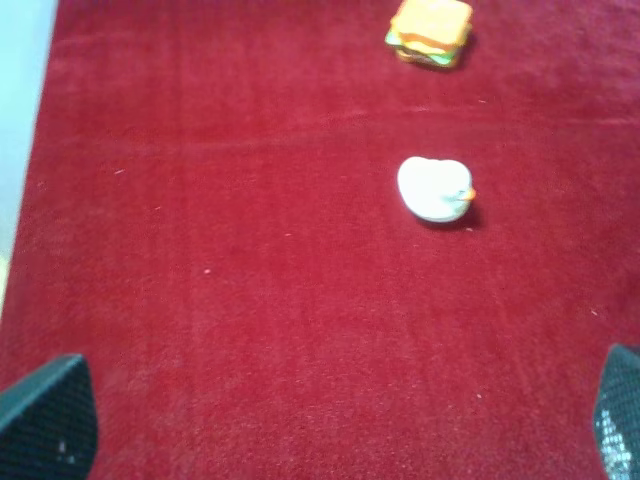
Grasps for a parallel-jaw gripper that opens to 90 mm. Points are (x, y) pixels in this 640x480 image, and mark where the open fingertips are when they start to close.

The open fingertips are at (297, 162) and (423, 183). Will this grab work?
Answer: No

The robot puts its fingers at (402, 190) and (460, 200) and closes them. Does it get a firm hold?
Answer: No

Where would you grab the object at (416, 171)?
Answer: [[380, 184], [483, 208]]

